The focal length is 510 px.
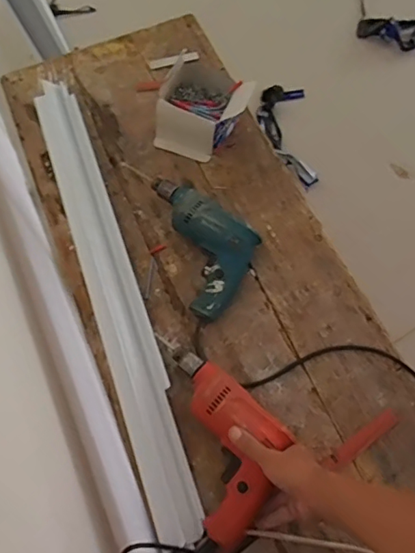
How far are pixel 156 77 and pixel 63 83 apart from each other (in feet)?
0.611

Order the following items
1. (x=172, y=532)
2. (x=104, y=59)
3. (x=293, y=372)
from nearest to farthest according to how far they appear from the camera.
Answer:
(x=172, y=532) → (x=293, y=372) → (x=104, y=59)

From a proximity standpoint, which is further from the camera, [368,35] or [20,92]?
[368,35]

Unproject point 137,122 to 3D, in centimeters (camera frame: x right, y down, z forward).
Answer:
(-13.6, -30.1, 99.1)

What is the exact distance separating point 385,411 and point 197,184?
49.0cm

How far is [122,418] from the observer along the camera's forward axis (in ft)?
2.501

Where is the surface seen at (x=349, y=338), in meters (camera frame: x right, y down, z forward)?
(0.222, 0.096, 0.814)

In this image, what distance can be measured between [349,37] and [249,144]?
57.30 inches

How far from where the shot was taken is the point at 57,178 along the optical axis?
92.0cm

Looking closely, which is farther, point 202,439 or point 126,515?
point 126,515

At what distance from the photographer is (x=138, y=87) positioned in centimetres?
102.3

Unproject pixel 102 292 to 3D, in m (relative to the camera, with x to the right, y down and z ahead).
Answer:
(-0.169, 0.026, 0.821)

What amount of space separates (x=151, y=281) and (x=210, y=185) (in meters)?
0.214

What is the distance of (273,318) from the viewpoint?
2.720 feet

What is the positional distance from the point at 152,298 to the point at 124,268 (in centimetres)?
6.8

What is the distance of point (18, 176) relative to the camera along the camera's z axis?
1.338m

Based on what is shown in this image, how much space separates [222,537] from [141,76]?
0.838 meters

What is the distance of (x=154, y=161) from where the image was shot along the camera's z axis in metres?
0.962

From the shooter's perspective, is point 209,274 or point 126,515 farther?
point 126,515

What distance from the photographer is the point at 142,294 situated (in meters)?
0.840

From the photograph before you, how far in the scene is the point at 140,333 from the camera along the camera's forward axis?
79.0cm

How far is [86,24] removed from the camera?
2.139 metres

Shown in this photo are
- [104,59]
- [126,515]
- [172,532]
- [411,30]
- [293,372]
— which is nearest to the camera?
[172,532]
